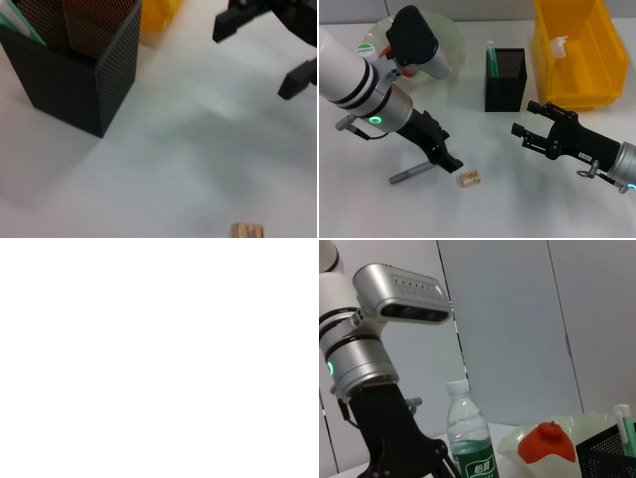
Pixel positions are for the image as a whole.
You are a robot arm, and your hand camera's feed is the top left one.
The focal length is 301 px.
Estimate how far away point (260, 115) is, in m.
0.303
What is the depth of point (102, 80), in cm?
20.1
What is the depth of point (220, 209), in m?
0.259
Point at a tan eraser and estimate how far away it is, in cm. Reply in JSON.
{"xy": [249, 231], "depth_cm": 24.6}
